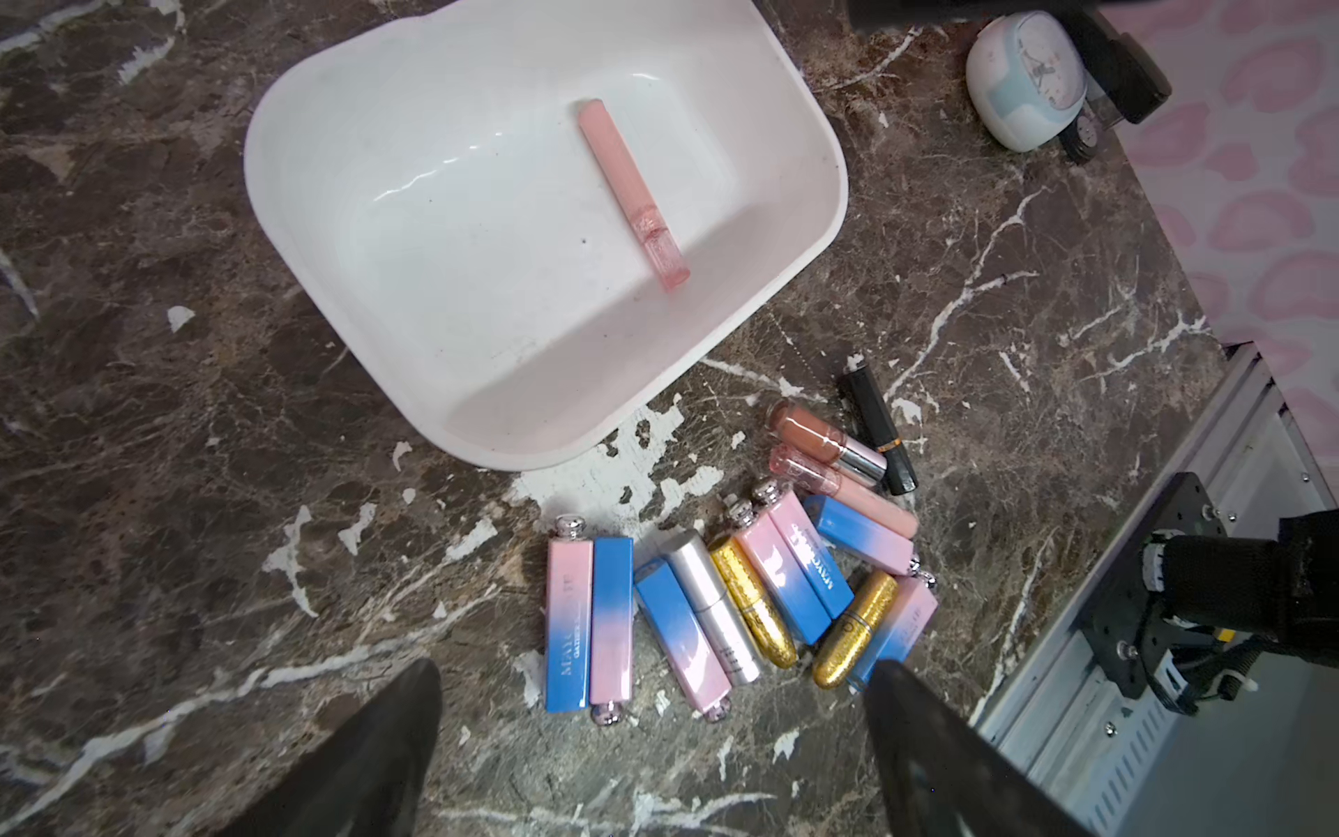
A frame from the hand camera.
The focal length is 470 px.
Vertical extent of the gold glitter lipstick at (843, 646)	1.6 cm
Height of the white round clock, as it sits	3.8 cm
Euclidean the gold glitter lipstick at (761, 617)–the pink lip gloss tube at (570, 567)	10.8 cm
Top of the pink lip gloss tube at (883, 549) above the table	1.8 cm
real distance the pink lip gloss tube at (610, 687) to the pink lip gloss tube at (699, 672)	4.5 cm
